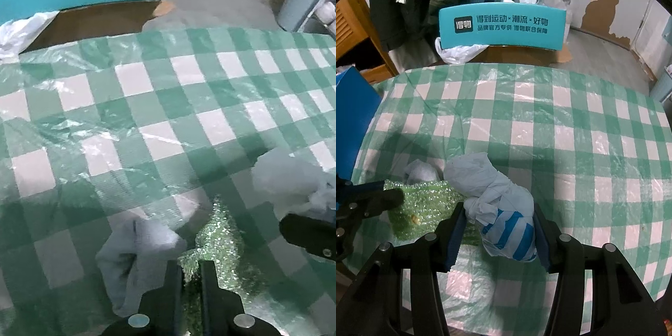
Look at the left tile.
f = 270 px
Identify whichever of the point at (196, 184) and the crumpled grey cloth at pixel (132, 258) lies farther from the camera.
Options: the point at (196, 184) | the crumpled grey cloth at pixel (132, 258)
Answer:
the point at (196, 184)
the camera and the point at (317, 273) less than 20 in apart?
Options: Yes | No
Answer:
Yes
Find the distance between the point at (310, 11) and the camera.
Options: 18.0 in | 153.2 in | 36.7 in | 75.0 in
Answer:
36.7 in
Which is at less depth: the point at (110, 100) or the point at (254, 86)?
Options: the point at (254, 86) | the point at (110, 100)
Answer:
the point at (110, 100)
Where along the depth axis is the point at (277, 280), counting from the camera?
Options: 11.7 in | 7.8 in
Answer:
7.8 in
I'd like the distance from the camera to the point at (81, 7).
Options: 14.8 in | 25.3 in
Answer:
14.8 in
